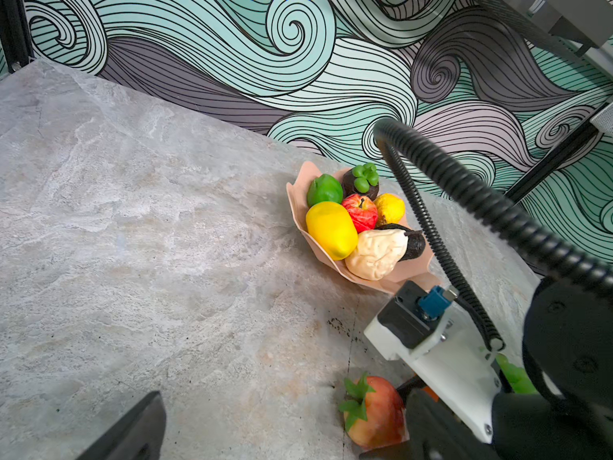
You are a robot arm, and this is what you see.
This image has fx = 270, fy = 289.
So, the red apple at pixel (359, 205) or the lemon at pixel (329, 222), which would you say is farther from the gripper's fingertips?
red apple

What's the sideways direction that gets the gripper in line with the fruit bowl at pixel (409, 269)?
right

